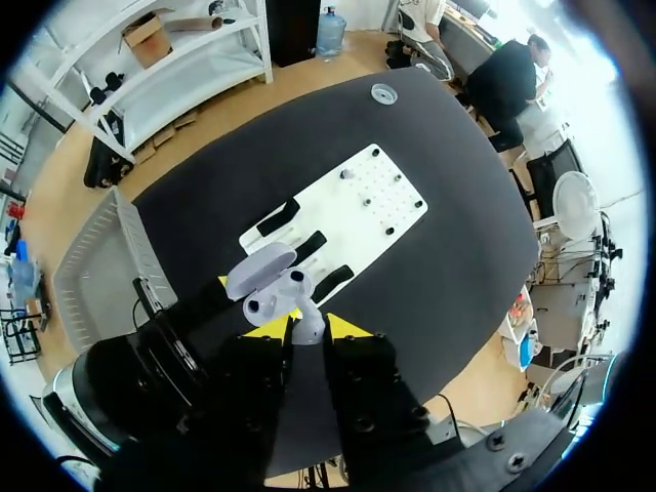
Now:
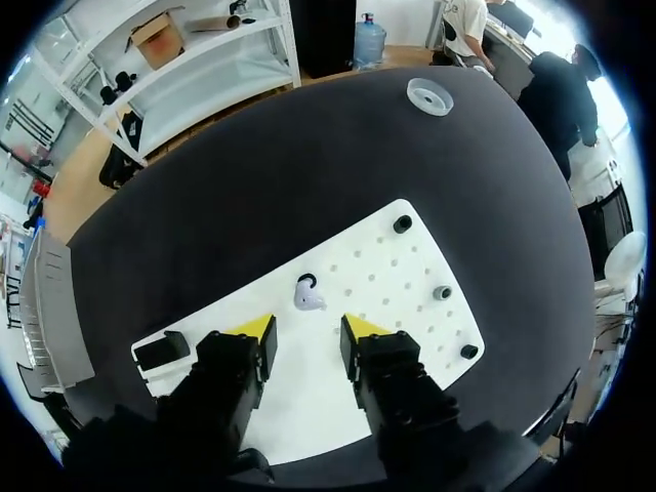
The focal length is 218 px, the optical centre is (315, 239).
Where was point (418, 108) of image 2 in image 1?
[377, 101]
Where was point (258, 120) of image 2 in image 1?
[298, 110]
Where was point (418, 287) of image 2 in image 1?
[387, 176]
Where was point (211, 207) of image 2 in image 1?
[286, 151]
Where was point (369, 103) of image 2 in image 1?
[352, 100]
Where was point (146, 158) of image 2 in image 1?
[132, 153]
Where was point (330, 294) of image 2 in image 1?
[352, 180]
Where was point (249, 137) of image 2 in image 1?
[296, 119]
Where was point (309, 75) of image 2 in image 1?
[277, 64]
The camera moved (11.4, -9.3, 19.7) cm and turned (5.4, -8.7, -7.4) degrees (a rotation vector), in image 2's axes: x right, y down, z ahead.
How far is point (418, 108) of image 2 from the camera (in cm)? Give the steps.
Same point in image 1: (377, 101)
Lens distortion: too large to triangulate
Depth ~ 19.5 cm
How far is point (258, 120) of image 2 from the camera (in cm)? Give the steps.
Same point in image 1: (298, 110)
Lens distortion: too large to triangulate
Depth ~ 19.8 cm
